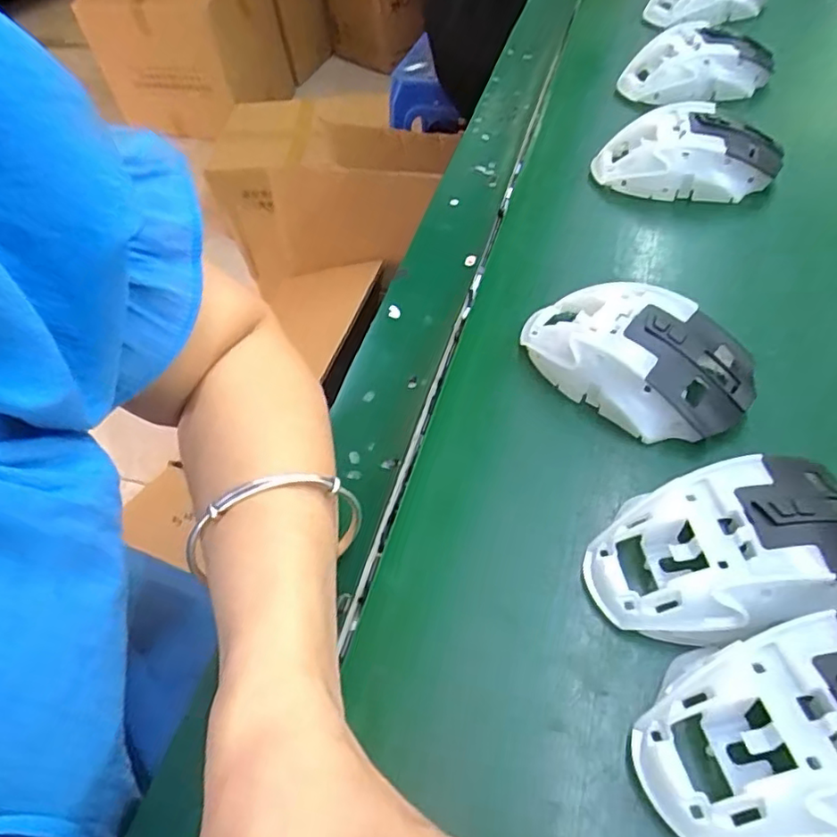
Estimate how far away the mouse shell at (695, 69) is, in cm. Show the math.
Opposite edges: (618, 78), (773, 68)
True size: about 11.9 cm
Apparent size = sqrt((773 - 618)^2 + (78 - 68)^2) = 155 px
Focal length: about 610 px
Distance from the camera = focal length * true size / apparent size = 610 * 11.9 / 155 = 46.8 cm
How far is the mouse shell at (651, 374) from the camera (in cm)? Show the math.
Opposite edges: (539, 309), (737, 425)
True size: about 11.4 cm
Apparent size = sqrt((737 - 539)^2 + (425 - 309)^2) = 229 px
Distance from the camera = focal length * true size / apparent size = 610 * 11.4 / 229 = 30.4 cm
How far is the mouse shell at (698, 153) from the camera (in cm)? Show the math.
Opposite edges: (591, 160), (782, 166)
True size: about 12.5 cm
Apparent size = sqrt((782 - 591)^2 + (166 - 160)^2) = 191 px
Distance from the camera = focal length * true size / apparent size = 610 * 12.5 / 191 = 39.9 cm
